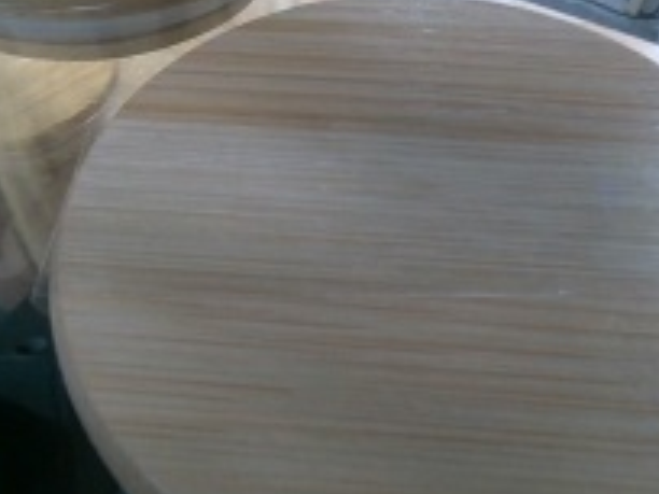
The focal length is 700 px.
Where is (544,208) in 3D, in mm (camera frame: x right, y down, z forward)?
(23, -4, 74)

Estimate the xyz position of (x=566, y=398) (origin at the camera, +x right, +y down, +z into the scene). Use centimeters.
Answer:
(2.1, 1.4, 6.3)

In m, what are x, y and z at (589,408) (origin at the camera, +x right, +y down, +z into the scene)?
(0.023, 0.014, 0.063)

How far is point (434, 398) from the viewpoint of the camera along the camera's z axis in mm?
63

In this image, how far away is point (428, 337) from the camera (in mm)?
66

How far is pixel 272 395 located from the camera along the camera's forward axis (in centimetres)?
6.3

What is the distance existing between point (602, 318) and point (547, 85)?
1.22 inches

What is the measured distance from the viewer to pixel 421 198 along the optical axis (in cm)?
7.5

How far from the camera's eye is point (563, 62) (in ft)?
0.281

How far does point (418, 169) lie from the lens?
0.253 ft

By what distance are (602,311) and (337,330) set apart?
26 millimetres

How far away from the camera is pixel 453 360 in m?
0.065

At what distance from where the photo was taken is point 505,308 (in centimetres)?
6.8

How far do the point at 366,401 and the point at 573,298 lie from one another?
0.075 feet

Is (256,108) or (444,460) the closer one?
(444,460)

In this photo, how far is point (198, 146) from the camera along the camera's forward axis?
79 mm

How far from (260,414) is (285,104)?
0.037 m

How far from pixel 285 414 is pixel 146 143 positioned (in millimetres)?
35
